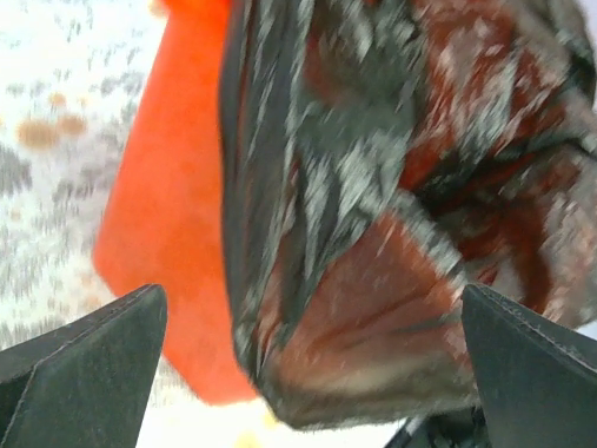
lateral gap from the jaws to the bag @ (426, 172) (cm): right: 8
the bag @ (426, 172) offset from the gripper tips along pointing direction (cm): 19
